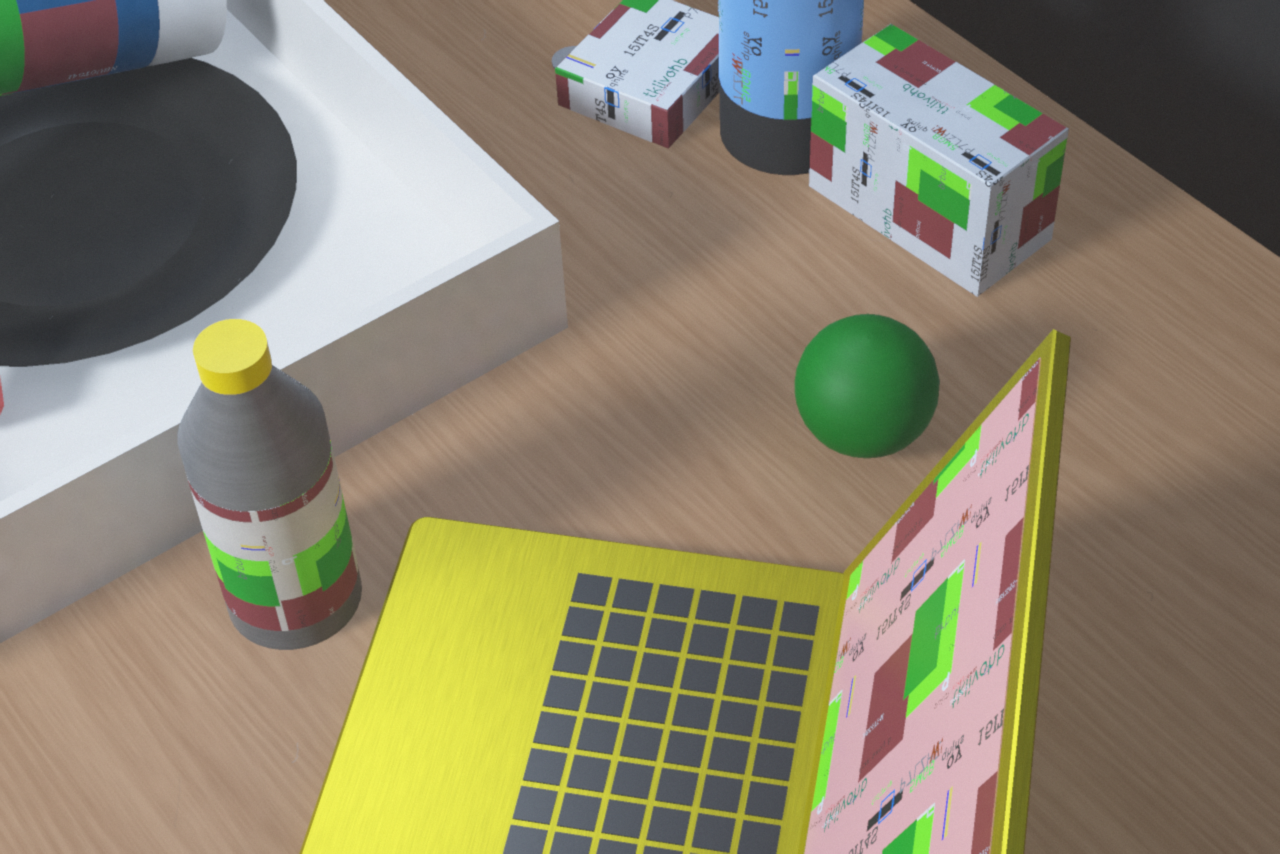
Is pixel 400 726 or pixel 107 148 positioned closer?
pixel 400 726

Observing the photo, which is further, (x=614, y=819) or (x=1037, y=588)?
(x=614, y=819)

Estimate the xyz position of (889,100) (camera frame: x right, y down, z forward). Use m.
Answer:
(0.126, -0.165, 1.088)

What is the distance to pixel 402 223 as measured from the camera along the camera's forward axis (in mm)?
1150

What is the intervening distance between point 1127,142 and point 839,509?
483 mm

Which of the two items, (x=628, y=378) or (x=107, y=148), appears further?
(x=107, y=148)

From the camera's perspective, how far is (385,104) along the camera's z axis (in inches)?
44.72

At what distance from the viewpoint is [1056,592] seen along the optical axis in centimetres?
98.0

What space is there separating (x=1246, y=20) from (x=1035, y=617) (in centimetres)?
61.9

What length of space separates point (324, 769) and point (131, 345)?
26.7 centimetres

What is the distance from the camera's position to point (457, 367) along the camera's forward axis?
1.064 m

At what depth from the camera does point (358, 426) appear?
3.427 ft

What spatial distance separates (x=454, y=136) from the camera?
1.086 meters

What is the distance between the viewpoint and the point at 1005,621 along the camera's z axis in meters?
0.762

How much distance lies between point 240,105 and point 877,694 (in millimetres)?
543

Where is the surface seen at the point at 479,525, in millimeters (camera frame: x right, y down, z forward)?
(-75, 46, 1002)

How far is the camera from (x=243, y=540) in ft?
2.997
